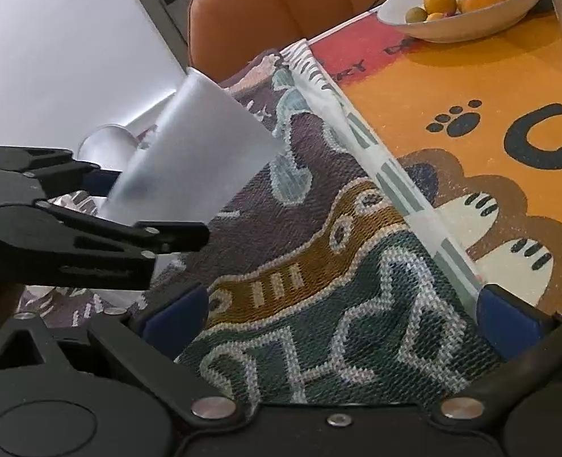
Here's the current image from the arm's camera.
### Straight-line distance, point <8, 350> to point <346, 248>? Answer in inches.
It comes to 6.3 inches.

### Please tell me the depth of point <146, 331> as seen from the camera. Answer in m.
It's 0.102 metres away.

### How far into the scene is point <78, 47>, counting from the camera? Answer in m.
I'd say 1.544 metres.

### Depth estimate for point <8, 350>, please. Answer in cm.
Estimated at 7.6 centimetres.

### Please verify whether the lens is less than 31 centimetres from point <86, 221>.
Yes.

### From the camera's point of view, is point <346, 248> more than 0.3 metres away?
No.

